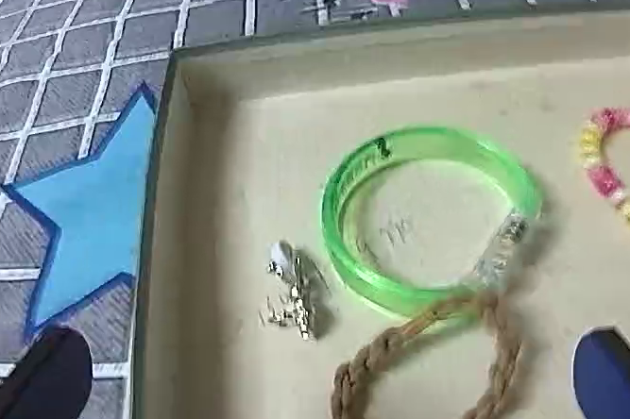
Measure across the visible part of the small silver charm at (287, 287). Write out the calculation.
Real size ≈ 2.9 cm
Endpoints: (286, 242), (289, 326)
Apparent size = √((289 − 286)² + (326 − 242)²) = 84 px
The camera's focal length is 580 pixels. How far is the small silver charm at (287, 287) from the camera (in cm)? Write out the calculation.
Distance = focal length × real size ÷ apparent size = 580 × 2.9 ÷ 84 = 20.0 cm
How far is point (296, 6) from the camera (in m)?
0.314
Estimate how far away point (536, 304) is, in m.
0.185
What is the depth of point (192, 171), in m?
0.229
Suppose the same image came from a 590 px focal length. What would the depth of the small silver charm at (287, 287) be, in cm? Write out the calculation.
Distance = focal length × real size ÷ apparent size = 590 × 2.9 ÷ 84 = 20.4 cm
